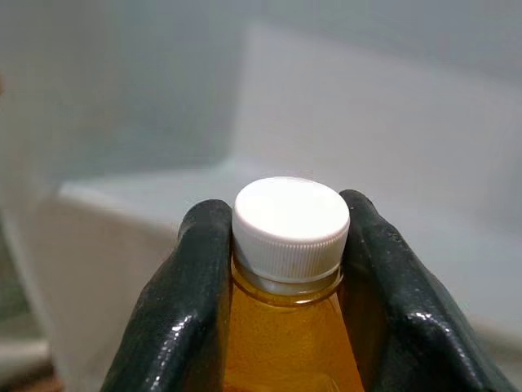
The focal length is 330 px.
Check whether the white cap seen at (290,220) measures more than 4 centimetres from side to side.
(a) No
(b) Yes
a
